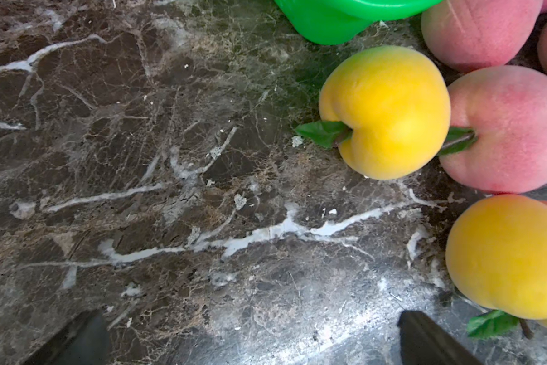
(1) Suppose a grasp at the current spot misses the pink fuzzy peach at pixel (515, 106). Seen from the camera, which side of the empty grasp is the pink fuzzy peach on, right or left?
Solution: right
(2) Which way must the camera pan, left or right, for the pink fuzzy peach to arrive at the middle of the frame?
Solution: right
